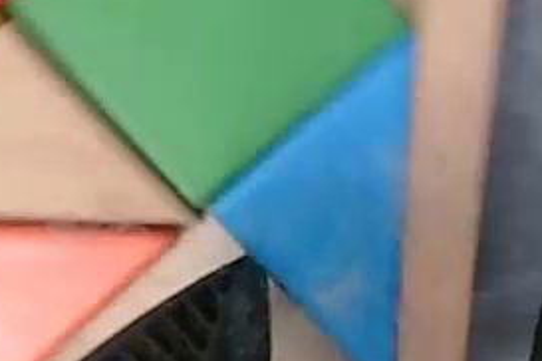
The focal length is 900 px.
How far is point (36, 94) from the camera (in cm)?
12.9
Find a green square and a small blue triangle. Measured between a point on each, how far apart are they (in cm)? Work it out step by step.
Green square: pixel (207, 6), depth ≈ 12.4 cm
Small blue triangle: pixel (316, 209), depth ≈ 13.1 cm
Difference in the image plane ≈ 3.2 cm
Depth difference = 13.1 - 12.4 = 0.7 cm
Distance = √(difference in the image plane² + depth difference²) = √(3.2² + 0.7²) = 3.3 cm
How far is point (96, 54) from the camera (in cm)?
12.5
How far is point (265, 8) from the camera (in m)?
0.124
